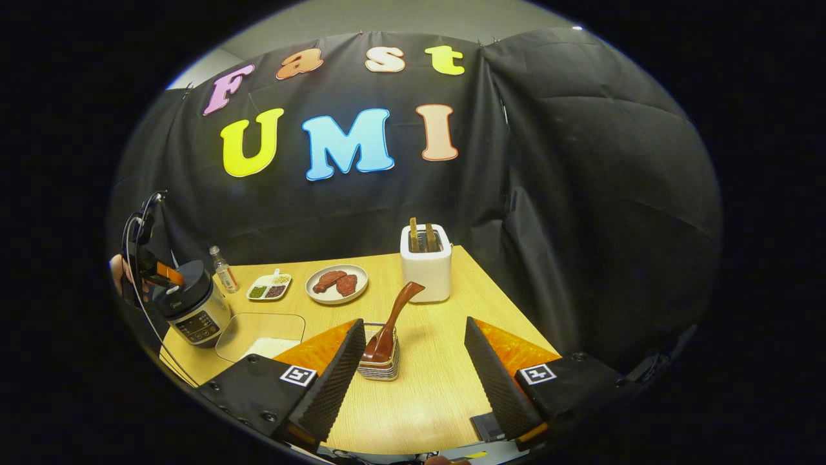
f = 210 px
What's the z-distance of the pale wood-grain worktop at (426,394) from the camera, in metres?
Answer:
It's 0.256 m away.
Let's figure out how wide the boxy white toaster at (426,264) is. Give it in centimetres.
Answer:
Looks like 11.4 cm.
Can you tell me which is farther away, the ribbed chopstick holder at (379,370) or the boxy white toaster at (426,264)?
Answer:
the boxy white toaster
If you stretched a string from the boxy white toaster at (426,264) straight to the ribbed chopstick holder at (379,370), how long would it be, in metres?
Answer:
My estimate is 0.278 m.
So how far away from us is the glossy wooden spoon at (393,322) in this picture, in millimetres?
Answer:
Estimated at 316 mm.
